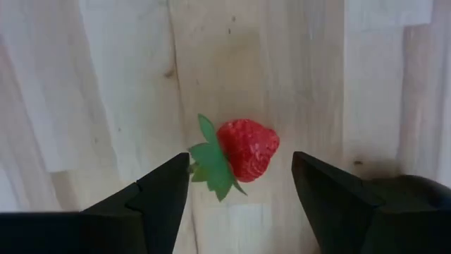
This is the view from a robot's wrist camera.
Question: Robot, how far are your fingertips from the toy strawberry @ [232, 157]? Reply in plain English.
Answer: The toy strawberry @ [232, 157] sits 0.3 in from the gripper's fingertips.

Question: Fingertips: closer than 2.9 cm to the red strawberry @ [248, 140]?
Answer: yep

